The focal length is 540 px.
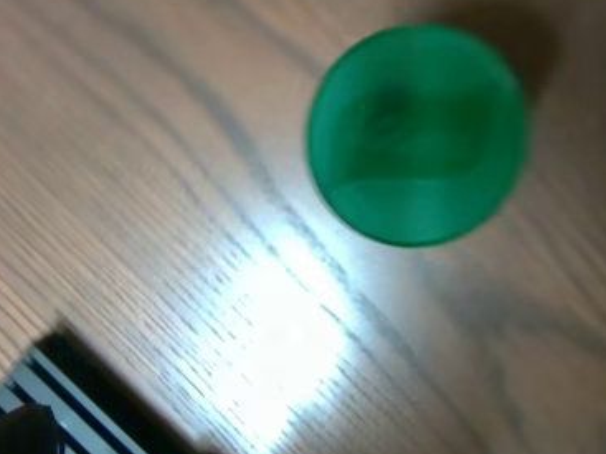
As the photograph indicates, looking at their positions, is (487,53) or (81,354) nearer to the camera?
(487,53)

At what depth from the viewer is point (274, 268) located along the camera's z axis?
266 millimetres

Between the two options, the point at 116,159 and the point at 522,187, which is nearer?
the point at 522,187

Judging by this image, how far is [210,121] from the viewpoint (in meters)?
0.26

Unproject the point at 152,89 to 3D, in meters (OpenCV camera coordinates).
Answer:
(-0.073, -0.066, 0.264)

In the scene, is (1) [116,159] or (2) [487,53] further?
(1) [116,159]

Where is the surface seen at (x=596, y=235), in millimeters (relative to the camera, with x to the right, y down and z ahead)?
(129, 4, 232)

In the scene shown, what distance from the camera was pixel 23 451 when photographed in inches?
3.37

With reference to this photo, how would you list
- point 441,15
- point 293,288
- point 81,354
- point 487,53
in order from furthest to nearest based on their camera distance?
point 81,354, point 293,288, point 441,15, point 487,53

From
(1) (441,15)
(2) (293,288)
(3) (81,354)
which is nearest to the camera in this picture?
(1) (441,15)

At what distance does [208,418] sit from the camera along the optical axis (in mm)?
288

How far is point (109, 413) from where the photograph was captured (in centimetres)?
28.4

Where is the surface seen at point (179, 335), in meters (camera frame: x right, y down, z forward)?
(-0.065, 0.058, 0.283)

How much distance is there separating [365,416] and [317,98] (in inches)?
6.80

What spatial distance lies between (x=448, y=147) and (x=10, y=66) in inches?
9.22

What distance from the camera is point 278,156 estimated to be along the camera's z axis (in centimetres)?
25.7

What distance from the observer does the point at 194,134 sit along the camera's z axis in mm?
263

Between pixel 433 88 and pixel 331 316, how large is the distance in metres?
0.14

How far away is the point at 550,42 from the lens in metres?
0.22

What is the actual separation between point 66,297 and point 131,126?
0.335ft

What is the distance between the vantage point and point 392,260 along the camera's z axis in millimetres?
254

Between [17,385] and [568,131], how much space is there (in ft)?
1.00

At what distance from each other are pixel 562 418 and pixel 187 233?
0.20 metres
